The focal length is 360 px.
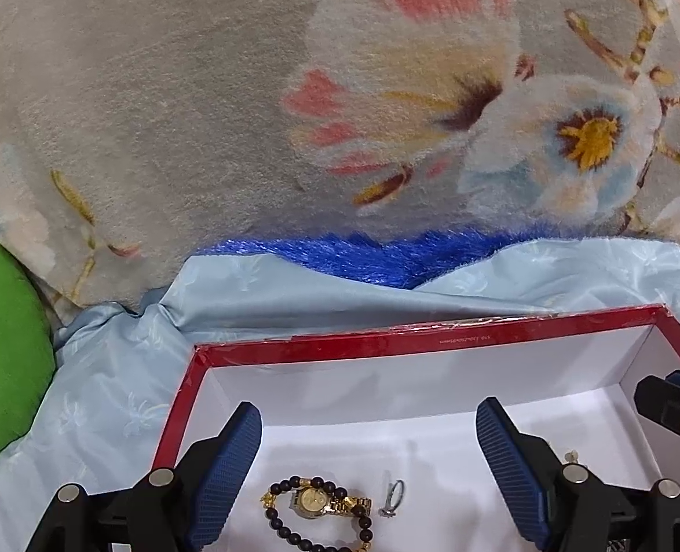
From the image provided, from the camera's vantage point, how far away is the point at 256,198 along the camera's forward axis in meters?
0.30

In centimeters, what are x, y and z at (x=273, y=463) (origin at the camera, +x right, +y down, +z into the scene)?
(-4.8, 12.9, 22.1)

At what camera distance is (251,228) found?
326mm

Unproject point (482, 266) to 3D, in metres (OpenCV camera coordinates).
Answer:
(0.119, -0.010, 0.284)

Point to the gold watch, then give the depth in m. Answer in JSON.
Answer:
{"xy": [317, 501], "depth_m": 0.185}

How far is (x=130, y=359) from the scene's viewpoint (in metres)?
0.28

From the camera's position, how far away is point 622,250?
0.29m

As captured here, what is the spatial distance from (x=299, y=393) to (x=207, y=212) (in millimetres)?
184

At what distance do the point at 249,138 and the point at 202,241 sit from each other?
0.12m

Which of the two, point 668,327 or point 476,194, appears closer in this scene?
point 668,327

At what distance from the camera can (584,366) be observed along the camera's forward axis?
207mm

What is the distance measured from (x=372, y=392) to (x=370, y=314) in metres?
0.06

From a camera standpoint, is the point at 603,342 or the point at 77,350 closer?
the point at 603,342

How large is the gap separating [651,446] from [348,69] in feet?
1.17

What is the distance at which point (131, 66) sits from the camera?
197mm

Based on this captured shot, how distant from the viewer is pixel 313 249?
32.0cm

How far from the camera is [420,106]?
0.24 meters

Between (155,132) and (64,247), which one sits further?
(64,247)
